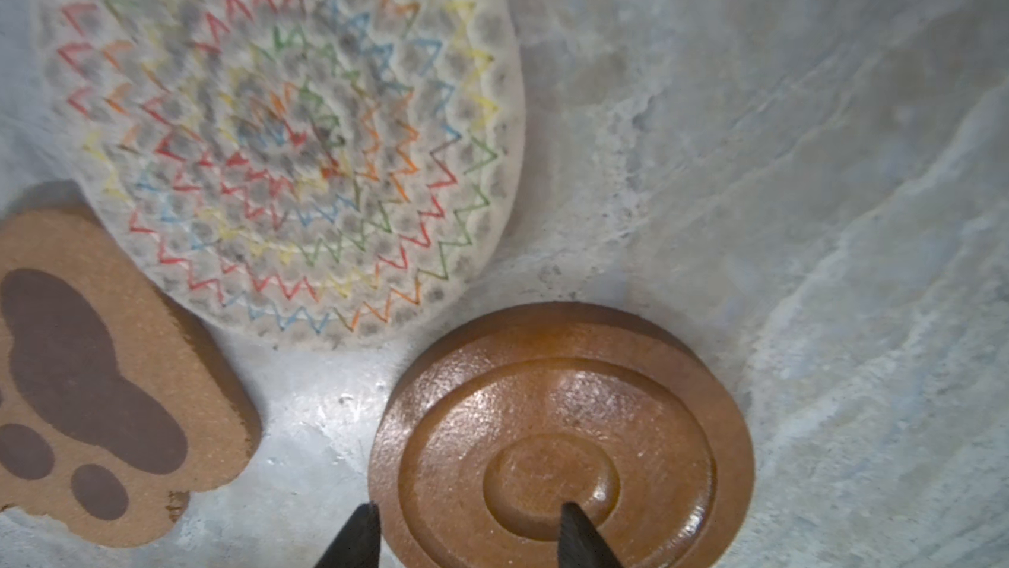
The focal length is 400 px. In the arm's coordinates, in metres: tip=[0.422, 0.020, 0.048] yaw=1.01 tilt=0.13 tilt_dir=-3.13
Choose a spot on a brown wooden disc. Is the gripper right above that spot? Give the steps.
Brown wooden disc: at (558, 409)
Spot straight below the gripper: (471, 448)
Gap right in the picture ≈ 0.024 m
Gap up in the picture ≈ 0.014 m
Picture right, in the arm's axes = (cos(yaw), sin(yaw)) = (cos(1.01), sin(1.01)) = (0.532, 0.847)
Picture up, in the arm's axes = (-sin(yaw), cos(yaw)) = (-0.847, 0.532)
Move = gap right × picture right + gap up × picture up = 0.024 × (0.532, 0.847) + 0.014 × (-0.847, 0.532) = (0.001, 0.028) m
Target = tip + move = (0.422, 0.020) + (0.001, 0.028) = (0.423, 0.048) m
Length of the move = √(0.001² + 0.028²) = 0.028 m
Lined up (within 0.02 m)? 0.028 ≥ 0.02, so no
